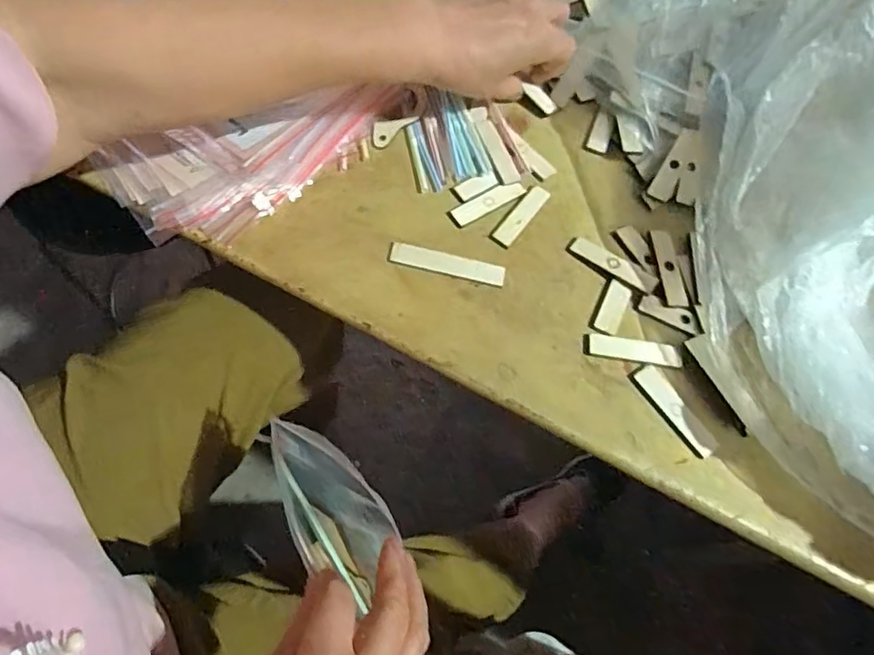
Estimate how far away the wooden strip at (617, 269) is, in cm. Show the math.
Opposite edges: (569, 243), (655, 287)
Physical span ≈ 6.8 cm
Span in pixels = √((655 - 569)² + (287 - 243)²) = 97 px
Focal length ≈ 550 px
Distance from the camera = focal length × physical span / span in pixels = 550 × 6.8 / 97 = 38.6 cm
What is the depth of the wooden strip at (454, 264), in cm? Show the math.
Opposite edges: (389, 251), (505, 277)
Physical span ≈ 8.3 cm
Span in pixels = √((505 - 389)² + (277 - 251)²) = 119 px
Distance from the camera = focal length × physical span / span in pixels = 550 × 8.3 / 119 = 38.4 cm
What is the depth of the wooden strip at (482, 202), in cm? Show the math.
Opposite edges: (452, 221), (521, 184)
Physical span ≈ 5.8 cm
Span in pixels = √((521 - 452)² + (221 - 184)²) = 78 px
Distance from the camera = focal length × physical span / span in pixels = 550 × 5.8 / 78 = 40.9 cm
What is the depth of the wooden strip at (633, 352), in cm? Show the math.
Opposite edges: (584, 344), (682, 360)
Physical span ≈ 6.5 cm
Span in pixels = √((682 - 584)² + (360 - 344)²) = 99 px
Distance from the camera = focal length × physical span / span in pixels = 550 × 6.5 / 99 = 36.1 cm
